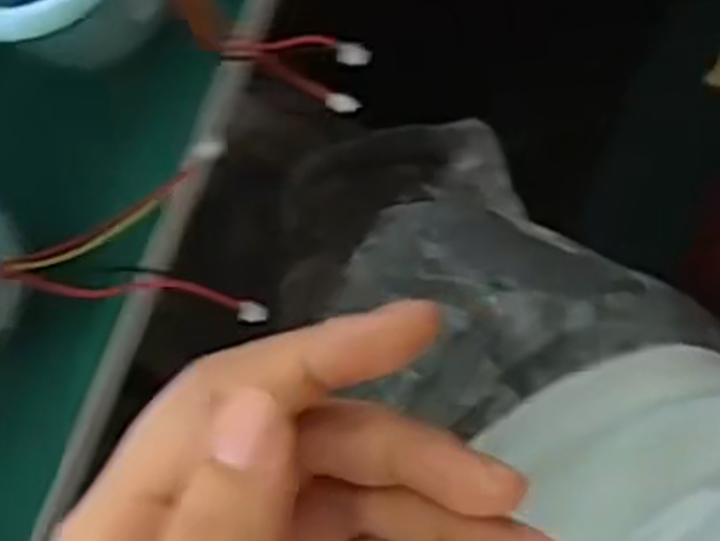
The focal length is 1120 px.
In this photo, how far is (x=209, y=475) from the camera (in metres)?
0.195

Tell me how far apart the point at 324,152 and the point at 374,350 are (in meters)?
0.260

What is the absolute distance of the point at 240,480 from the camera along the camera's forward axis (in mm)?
191

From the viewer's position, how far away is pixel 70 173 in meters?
0.284

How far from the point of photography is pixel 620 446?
390 millimetres

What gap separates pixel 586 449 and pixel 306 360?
20.0 cm

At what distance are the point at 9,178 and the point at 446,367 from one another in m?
0.198

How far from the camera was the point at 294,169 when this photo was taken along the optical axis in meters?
0.464

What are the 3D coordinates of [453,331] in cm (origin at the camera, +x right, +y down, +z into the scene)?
(3.4, 2.3, 43.0)

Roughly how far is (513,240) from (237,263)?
4.52 inches

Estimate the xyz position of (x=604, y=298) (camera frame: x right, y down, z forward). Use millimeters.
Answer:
(88, 11, 435)

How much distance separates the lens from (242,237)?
18.10 inches

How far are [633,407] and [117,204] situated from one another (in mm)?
200

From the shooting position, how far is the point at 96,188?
0.284m

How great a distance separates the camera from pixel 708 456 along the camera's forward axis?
385 mm

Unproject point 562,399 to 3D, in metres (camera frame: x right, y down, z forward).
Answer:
(0.068, 0.045, 0.399)

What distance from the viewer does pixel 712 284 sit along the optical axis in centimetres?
85.5
